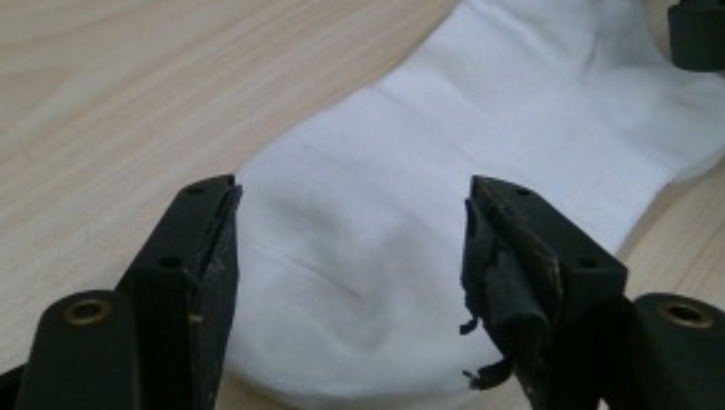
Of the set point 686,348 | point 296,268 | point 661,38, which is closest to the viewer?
point 686,348

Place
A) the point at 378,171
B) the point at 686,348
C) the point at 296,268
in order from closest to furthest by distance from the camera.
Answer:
the point at 686,348 → the point at 296,268 → the point at 378,171

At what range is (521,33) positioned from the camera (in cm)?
18.1

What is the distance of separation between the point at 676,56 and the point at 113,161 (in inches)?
6.40

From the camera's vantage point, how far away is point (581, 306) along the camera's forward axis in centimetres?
7.3

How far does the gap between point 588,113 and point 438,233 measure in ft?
0.262

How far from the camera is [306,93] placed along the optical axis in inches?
6.55

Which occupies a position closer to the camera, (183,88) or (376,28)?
(183,88)

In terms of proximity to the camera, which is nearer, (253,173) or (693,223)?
(253,173)

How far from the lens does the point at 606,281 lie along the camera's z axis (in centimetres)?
7.2

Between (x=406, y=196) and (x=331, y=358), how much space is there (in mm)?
46

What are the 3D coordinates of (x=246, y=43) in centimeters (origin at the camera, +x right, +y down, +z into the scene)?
(-3.8, -5.2, 17.1)

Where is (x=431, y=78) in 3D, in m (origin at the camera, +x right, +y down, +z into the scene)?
(0.021, -0.039, 0.169)

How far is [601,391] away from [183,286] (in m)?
0.057

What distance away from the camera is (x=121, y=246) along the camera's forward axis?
12.8cm

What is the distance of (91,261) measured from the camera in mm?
124

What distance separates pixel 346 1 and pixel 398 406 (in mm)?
138

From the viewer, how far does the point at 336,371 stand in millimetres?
110

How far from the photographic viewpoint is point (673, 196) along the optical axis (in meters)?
0.178

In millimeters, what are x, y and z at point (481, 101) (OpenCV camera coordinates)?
(36, -32, 169)

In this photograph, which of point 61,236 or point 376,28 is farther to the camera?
point 376,28

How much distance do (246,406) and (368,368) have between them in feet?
0.097

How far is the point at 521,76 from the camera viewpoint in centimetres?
17.5
